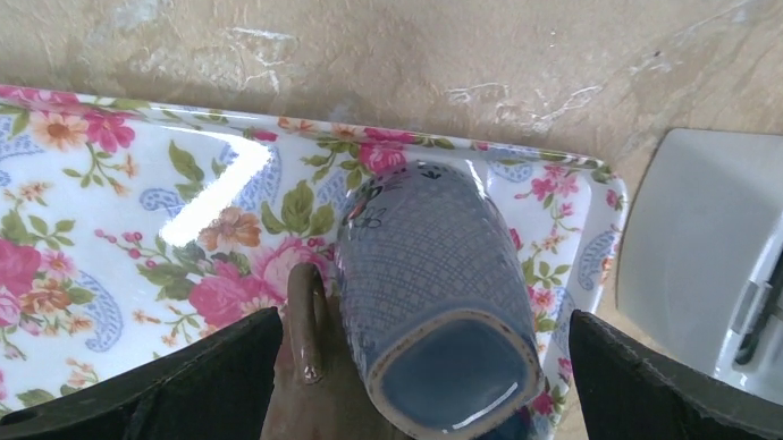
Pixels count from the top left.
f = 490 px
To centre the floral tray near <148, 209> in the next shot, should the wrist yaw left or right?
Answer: left
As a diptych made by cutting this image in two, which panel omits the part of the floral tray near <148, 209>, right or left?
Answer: right
